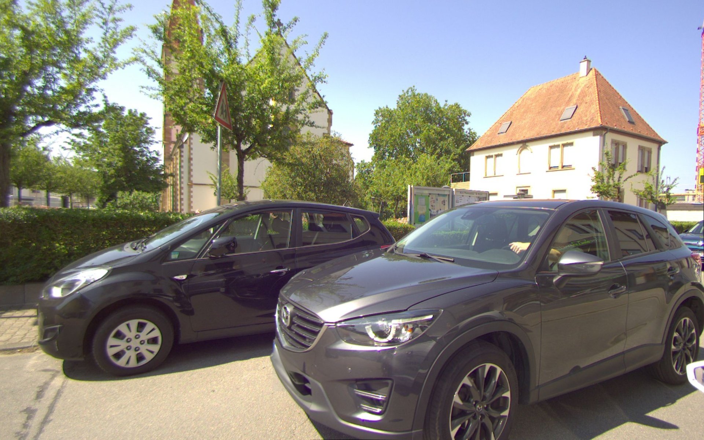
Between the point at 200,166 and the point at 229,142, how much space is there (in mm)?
29673

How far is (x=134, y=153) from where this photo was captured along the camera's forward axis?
36589 millimetres

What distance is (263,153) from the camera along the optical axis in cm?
820

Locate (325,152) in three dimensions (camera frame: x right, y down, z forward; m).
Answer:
(-1.41, -3.26, 17.44)

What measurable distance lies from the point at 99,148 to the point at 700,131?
274 ft

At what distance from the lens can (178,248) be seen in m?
3.46

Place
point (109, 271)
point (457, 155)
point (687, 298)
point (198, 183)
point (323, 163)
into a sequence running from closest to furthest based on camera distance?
point (109, 271) → point (687, 298) → point (323, 163) → point (198, 183) → point (457, 155)

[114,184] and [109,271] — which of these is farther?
[114,184]

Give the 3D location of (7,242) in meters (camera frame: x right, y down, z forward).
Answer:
(-4.79, 0.27, 4.98)

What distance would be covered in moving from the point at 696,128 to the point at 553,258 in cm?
7827

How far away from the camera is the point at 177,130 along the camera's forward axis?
25.0 ft

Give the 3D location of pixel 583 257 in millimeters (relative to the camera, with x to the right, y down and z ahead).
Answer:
(1635, 243, 2583)

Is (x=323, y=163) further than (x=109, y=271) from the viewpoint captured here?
Yes

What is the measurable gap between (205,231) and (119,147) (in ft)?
123

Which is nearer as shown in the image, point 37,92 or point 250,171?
point 37,92

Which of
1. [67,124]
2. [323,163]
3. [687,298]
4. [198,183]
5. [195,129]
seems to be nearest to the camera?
[687,298]

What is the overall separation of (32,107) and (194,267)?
444 centimetres

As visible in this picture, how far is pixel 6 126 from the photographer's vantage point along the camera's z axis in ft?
16.5

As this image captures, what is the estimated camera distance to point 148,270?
10.7ft

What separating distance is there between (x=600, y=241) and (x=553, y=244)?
991mm

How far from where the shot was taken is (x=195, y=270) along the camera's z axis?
3476 mm

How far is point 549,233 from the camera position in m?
4.93

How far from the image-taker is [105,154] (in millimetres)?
33379
